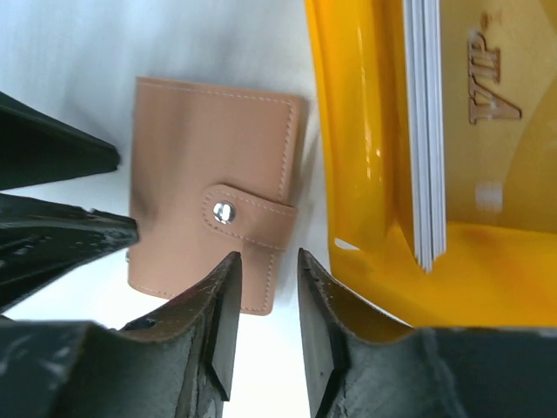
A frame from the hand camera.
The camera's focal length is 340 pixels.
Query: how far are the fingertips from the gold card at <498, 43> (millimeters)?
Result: 111 millimeters
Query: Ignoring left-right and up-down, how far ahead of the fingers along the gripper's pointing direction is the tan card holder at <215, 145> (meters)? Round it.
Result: 0.04 meters
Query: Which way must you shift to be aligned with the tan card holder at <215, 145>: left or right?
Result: left
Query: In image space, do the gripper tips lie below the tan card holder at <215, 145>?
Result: yes
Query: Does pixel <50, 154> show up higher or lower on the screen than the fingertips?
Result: higher
